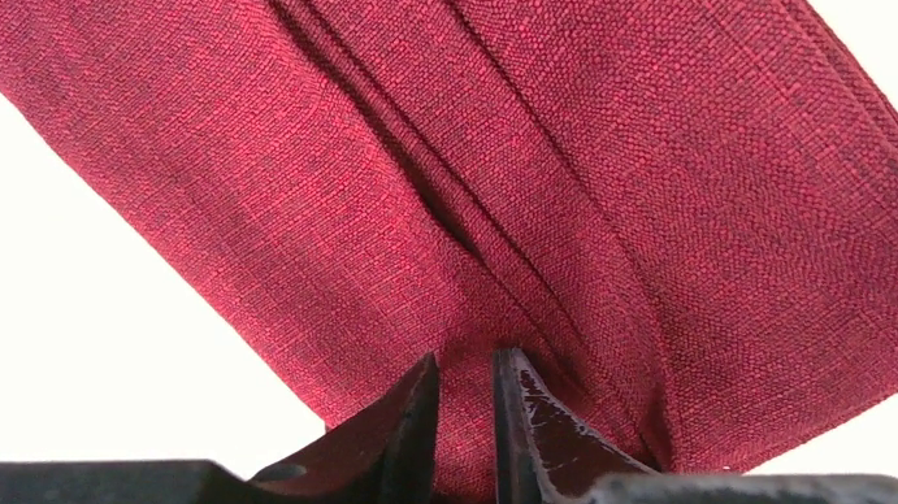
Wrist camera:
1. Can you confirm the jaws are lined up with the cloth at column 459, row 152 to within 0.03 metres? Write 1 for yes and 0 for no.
0
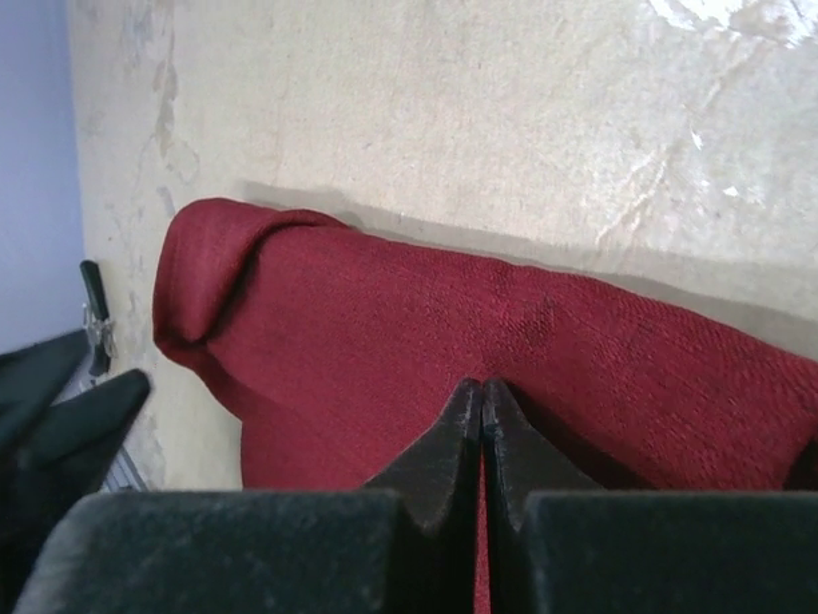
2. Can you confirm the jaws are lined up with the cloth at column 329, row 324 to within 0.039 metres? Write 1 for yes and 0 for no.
0
